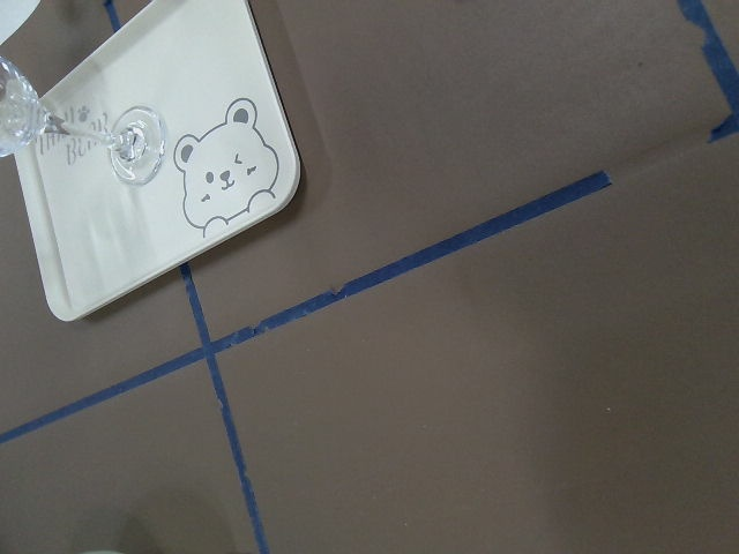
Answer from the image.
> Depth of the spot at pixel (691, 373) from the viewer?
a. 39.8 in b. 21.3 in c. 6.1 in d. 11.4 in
d
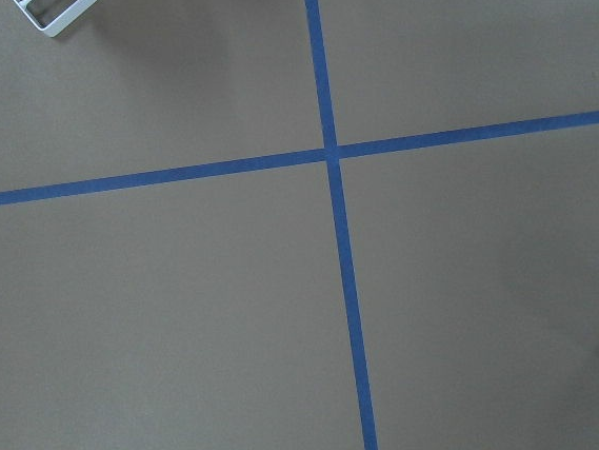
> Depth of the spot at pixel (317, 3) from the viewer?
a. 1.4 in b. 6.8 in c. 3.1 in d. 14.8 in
d
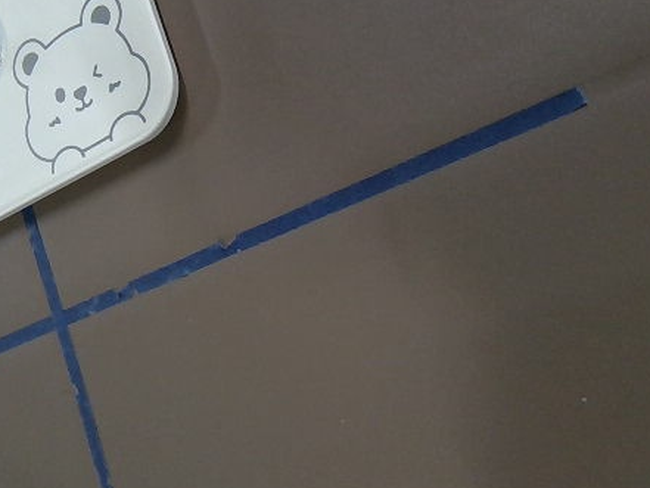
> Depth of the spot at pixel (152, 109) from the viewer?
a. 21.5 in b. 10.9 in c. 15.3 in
c
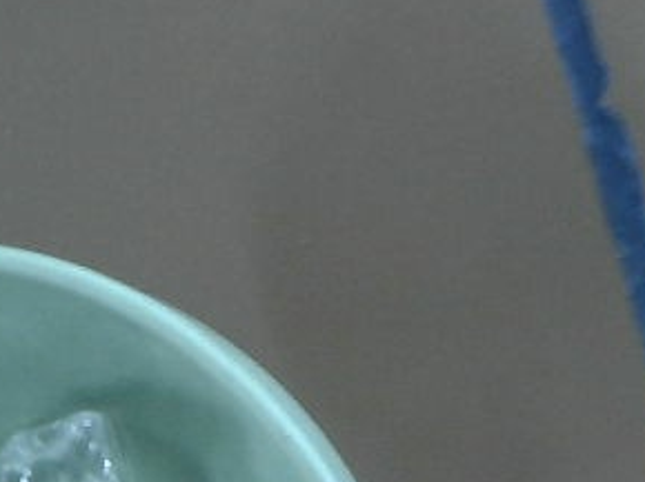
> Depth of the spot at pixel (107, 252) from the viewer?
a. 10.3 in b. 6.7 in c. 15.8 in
a
